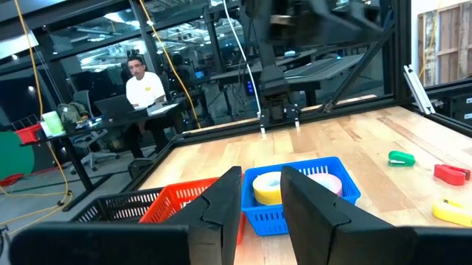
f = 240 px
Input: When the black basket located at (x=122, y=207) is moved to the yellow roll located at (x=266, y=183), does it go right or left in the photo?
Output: right
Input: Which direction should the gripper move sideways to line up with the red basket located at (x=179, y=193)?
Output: left
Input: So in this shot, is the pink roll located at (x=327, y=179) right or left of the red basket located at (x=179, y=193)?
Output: right
